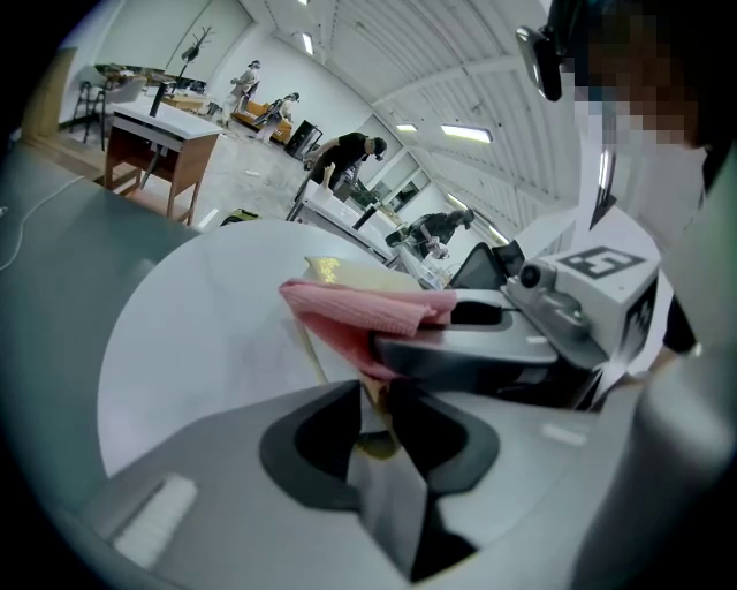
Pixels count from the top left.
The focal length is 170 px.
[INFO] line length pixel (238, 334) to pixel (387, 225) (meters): 3.94
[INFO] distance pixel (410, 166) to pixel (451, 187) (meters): 1.49
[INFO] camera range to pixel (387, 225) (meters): 3.70
